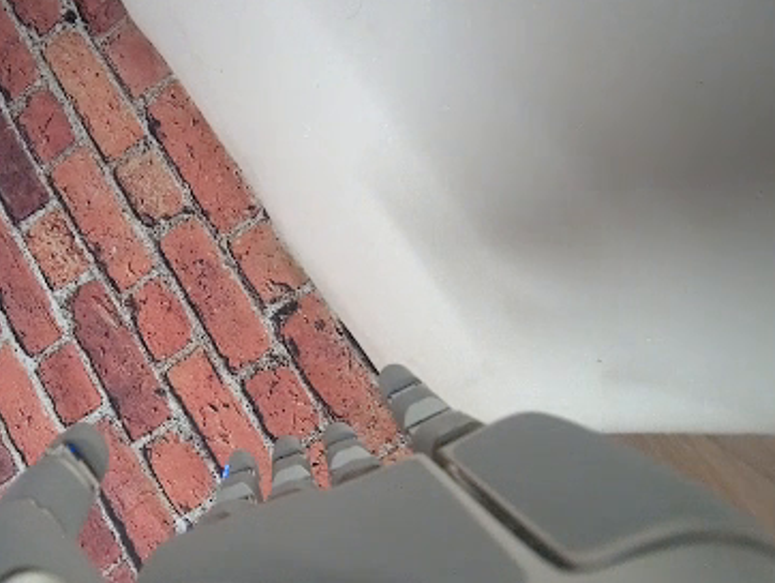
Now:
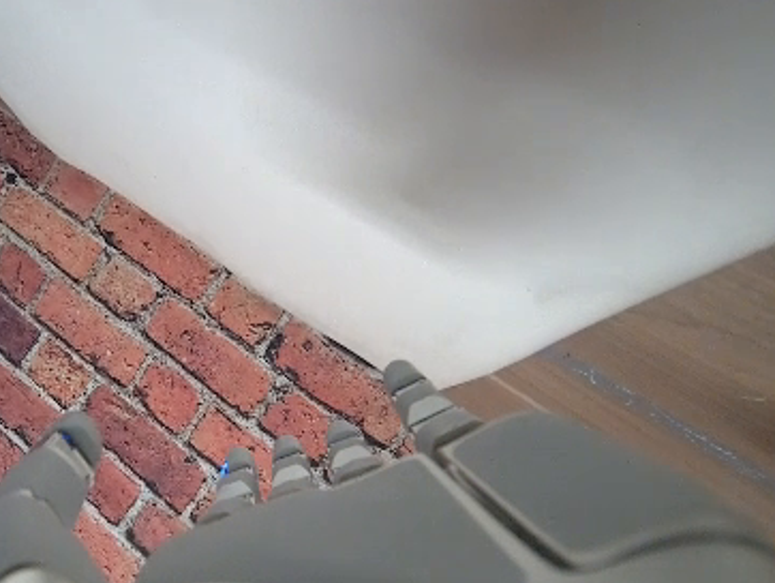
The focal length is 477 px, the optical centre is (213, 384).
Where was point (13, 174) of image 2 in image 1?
[74, 14]
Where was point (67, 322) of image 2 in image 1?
[81, 199]
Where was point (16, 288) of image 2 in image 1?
[38, 140]
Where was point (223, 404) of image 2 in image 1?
[213, 350]
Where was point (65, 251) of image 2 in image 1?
[103, 122]
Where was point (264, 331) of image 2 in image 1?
[281, 292]
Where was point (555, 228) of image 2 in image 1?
[675, 304]
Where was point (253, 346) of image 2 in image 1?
[264, 303]
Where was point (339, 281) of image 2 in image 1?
[376, 269]
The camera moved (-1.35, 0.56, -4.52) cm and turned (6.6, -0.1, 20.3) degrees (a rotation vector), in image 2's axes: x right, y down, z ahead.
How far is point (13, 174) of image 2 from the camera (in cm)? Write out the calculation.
Match in image 1: (74, 14)
Lens distortion: small, but non-square pixels can throw off triangulation
Estimated depth ≈ 70.6 cm
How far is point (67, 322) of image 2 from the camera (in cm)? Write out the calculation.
Match in image 1: (81, 199)
Lens distortion: small, but non-square pixels can throw off triangulation
Estimated depth ≈ 65.4 cm
